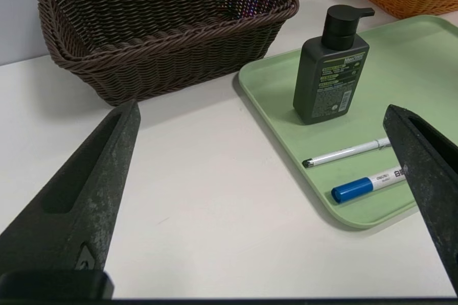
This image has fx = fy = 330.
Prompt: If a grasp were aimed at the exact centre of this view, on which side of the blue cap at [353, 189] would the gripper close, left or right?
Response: left

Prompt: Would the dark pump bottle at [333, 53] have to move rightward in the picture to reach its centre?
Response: no

